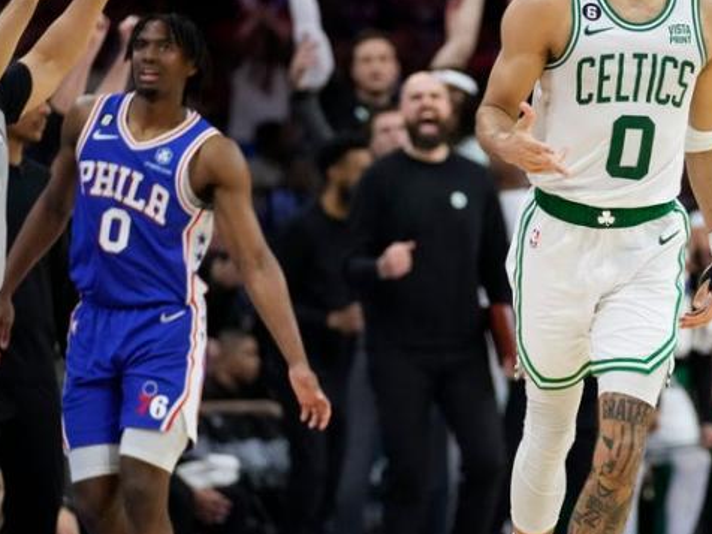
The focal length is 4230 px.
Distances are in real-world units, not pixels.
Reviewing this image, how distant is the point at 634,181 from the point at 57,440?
2858 mm

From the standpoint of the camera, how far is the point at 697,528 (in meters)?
20.6

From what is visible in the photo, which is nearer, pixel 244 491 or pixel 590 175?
pixel 590 175

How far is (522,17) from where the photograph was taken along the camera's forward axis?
11.2m

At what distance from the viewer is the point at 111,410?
1224 cm

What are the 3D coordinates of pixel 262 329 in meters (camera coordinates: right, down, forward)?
(-0.41, 0.28, 18.74)

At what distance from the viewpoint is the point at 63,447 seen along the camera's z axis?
1394 cm

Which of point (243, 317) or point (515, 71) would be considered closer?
point (515, 71)

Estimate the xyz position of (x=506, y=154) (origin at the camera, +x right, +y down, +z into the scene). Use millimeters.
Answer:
(382, -285, 10738)

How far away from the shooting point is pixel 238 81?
77.5 feet

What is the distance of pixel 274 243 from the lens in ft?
60.0

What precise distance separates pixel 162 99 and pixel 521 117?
1.48 meters

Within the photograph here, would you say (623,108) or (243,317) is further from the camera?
(243,317)

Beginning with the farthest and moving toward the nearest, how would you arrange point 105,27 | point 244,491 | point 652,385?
point 244,491 > point 105,27 > point 652,385

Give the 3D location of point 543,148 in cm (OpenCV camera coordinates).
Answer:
(47, -30, 1059)

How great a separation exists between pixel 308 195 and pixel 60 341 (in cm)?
503

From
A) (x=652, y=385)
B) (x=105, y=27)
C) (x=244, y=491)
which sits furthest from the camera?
(x=244, y=491)

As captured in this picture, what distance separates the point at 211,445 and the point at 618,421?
701 centimetres

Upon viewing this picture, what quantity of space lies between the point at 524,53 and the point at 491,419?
5457mm

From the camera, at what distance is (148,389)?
12009mm

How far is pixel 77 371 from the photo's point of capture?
1231cm

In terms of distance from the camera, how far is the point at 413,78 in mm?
16507

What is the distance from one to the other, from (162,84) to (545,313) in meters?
1.56
